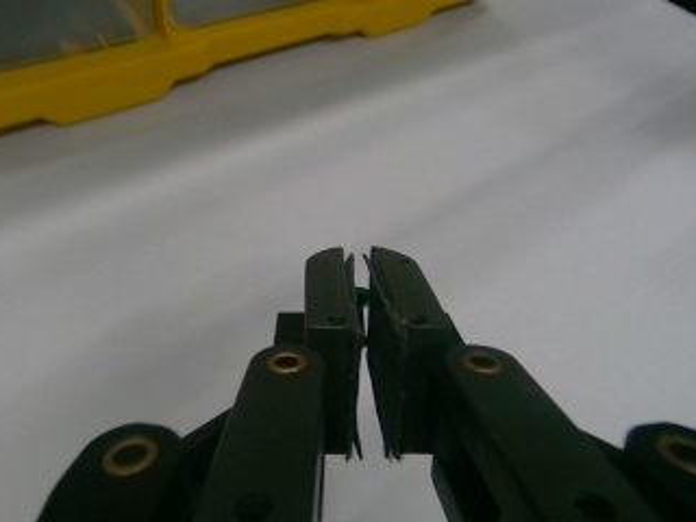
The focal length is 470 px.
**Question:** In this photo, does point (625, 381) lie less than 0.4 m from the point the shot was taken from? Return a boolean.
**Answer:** true

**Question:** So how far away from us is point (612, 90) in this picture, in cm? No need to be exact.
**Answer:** approximately 32 cm

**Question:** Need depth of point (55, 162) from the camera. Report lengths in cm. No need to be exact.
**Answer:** approximately 19 cm

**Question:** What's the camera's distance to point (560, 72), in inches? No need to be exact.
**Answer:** approximately 13 in

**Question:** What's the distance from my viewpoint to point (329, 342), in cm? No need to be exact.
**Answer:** approximately 8 cm

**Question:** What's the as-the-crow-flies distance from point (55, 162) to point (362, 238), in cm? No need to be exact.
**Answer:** approximately 14 cm

